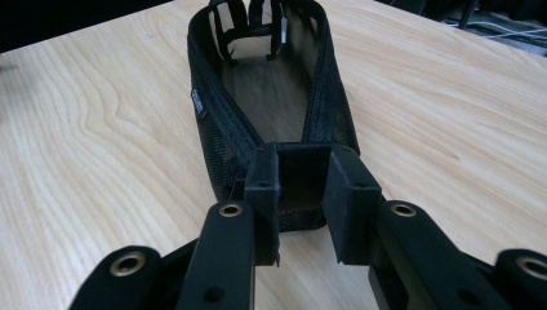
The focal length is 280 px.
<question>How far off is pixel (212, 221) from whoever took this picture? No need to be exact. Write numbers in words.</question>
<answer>seven centimetres</answer>
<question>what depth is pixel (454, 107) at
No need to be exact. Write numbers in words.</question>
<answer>twenty-three centimetres</answer>
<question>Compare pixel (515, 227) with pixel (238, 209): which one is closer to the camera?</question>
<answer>pixel (238, 209)</answer>
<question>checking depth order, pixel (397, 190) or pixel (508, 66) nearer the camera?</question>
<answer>pixel (397, 190)</answer>
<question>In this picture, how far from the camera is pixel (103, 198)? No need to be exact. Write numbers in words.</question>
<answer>eighteen centimetres</answer>
